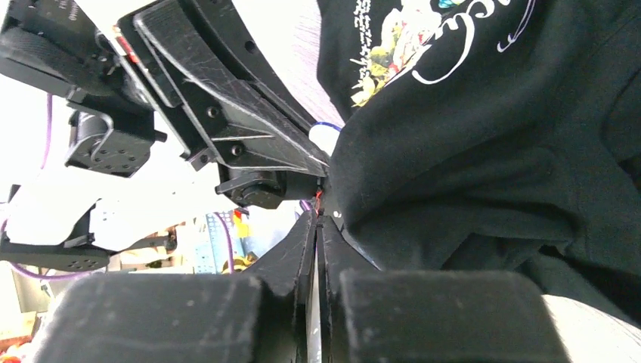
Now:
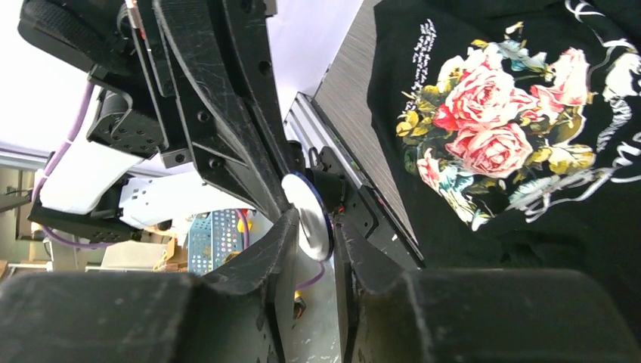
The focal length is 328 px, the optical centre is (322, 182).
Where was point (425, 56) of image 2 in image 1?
[365, 17]
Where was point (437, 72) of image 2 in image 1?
[379, 31]
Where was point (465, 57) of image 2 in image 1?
[400, 8]
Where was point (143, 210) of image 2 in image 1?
[120, 233]
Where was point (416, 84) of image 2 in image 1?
[364, 48]
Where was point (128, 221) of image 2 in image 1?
[109, 246]
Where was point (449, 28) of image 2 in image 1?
out of view
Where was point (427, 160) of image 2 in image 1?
hidden
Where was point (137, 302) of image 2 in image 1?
on the gripper
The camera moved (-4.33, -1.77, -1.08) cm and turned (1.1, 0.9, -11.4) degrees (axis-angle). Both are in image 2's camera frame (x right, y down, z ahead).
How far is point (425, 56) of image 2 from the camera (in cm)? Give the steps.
In image 1: (365, 17)
Lens distortion: small
With the camera's turn undone = (365, 17) rotated by (-1.1, -0.9, 11.4) degrees = (390, 36)
Shift in x = 390 - 425 = -35 px
Pixels from centre = 390 - 322 = 68 px
Depth = (focal length · move right - pixels from centre · move ahead) / shift = (328 · (-4.33) - 68 · (-1.08)) / (-35) = (-1420.24 - (-73.44)) / (-35) = -1346.8 / (-35) = 38.5 cm
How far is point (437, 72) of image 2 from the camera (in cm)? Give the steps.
In image 1: (379, 31)
Lens distortion: small
With the camera's turn undone = (379, 31) rotated by (-1.1, -0.9, 11.4) degrees = (401, 53)
Shift in x = 401 - 437 = -36 px
Pixels from centre = 401 - 322 = 79 px
Depth = (focal length · move right - pixels from centre · move ahead) / shift = (328 · (-4.33) - 79 · (-1.08)) / (-36) = (-1420.24 - (-85.32)) / (-36) = -1334.92 / (-36) = 37.1 cm
